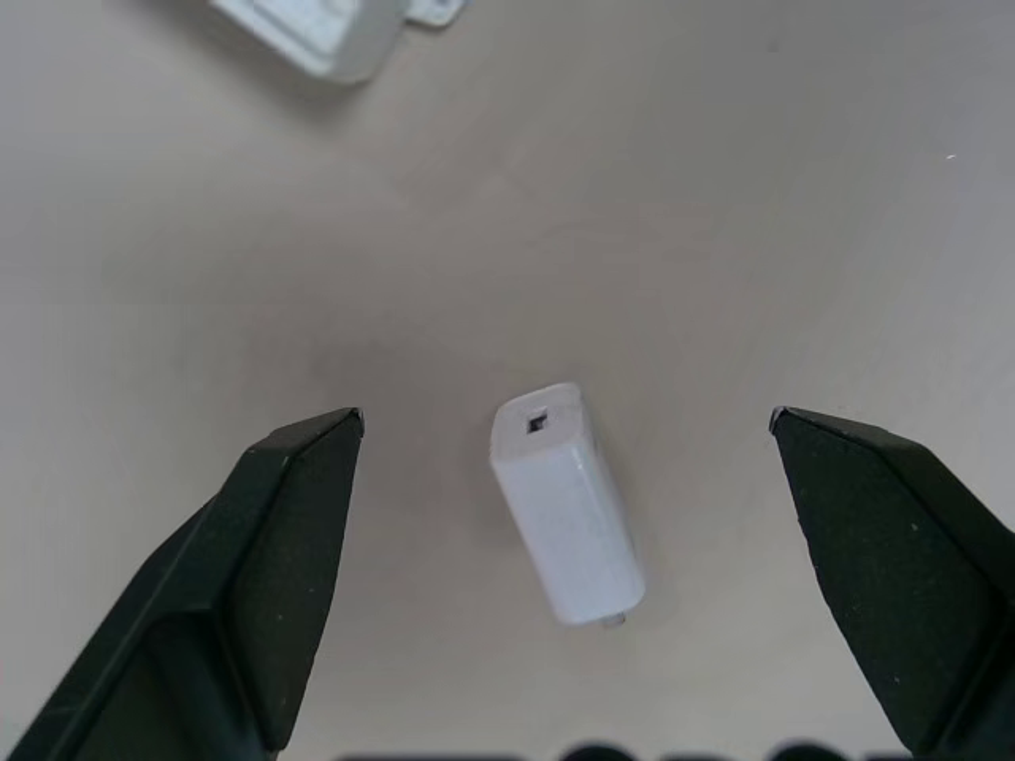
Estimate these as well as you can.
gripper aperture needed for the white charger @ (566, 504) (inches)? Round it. Approx. 1 in
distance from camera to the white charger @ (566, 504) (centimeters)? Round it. Approx. 13 cm
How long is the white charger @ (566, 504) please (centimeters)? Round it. Approx. 6 cm
